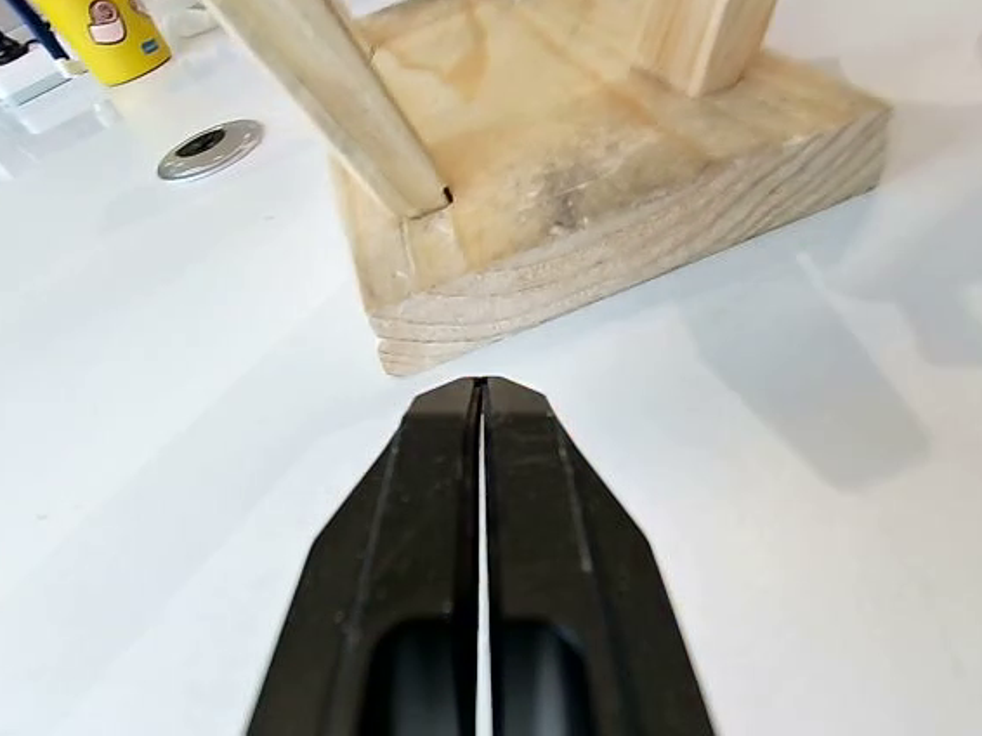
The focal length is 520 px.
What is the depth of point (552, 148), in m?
0.151
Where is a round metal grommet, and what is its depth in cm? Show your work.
Location: (222, 144)
Opposite edges: (159, 176), (261, 125)
Span in pixels = sqrt((261 - 159)**2 + (176 - 125)**2) = 114 px
Physical span ~ 5.9 cm
Distance = focal length * physical span / span in pixels = 520 * 5.9 / 114 = 26.9 cm
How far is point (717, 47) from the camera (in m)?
0.142
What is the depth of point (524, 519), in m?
0.061
